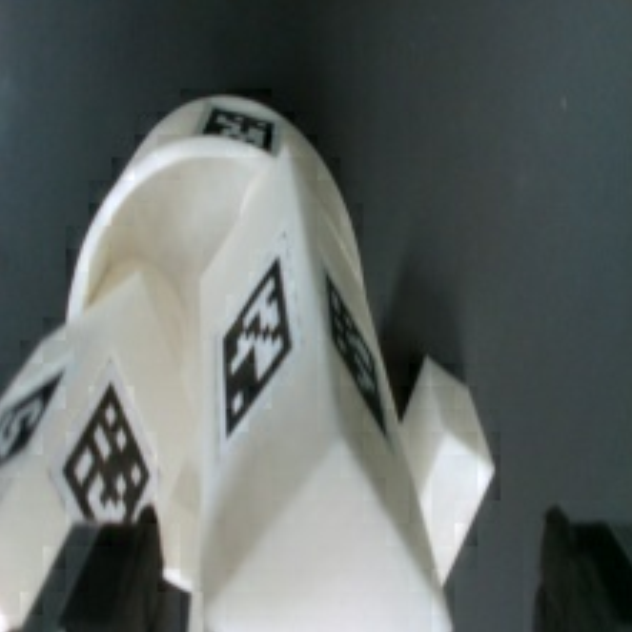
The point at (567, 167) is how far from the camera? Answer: 0.162 m
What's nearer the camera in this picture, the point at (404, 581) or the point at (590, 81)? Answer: the point at (404, 581)
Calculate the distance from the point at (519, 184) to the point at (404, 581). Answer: 0.113 m
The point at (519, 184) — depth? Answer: 0.163 m
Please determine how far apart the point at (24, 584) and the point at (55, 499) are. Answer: 0.013 m
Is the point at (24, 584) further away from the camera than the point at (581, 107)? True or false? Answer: false
